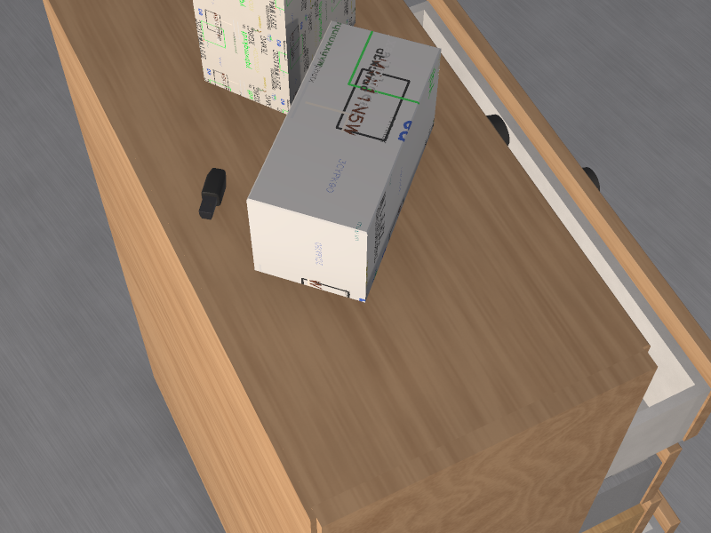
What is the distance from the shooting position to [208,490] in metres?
1.251

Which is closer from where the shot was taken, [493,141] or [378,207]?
[378,207]

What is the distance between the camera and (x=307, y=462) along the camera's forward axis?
0.639 meters

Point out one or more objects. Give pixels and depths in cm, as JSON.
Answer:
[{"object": "box", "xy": [344, 161], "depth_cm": 65.5}]

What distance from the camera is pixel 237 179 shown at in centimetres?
73.7

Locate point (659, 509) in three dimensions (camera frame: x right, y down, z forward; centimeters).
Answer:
(28.8, 23.1, 114.7)

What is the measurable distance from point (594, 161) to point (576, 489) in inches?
30.86

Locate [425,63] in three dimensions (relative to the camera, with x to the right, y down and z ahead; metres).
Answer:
(0.040, -0.116, 0.692)

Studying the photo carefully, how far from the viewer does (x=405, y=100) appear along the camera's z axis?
0.677m

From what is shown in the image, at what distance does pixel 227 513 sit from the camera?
3.729 ft

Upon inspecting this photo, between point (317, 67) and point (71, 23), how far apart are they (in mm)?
208

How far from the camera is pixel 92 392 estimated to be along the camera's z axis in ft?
4.390

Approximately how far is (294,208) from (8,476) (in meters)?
0.772

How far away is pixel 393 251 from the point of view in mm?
710

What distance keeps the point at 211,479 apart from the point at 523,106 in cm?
47.4

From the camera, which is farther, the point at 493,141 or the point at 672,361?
the point at 672,361

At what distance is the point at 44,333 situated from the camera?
137.7 centimetres

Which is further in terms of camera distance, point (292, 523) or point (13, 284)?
point (13, 284)
